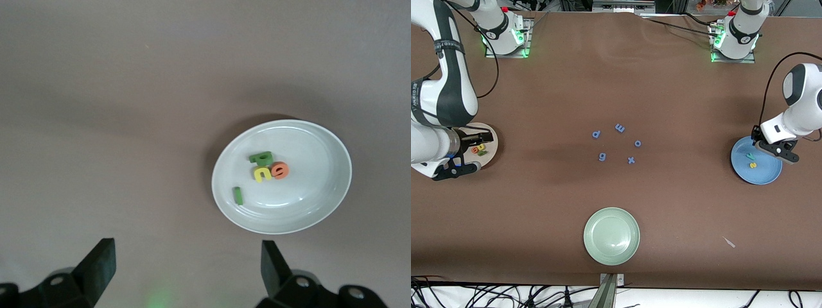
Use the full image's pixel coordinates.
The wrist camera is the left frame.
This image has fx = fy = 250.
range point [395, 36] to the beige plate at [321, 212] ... 9.9 inches
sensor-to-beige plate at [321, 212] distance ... 15.2 inches
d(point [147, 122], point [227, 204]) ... 7.0 inches
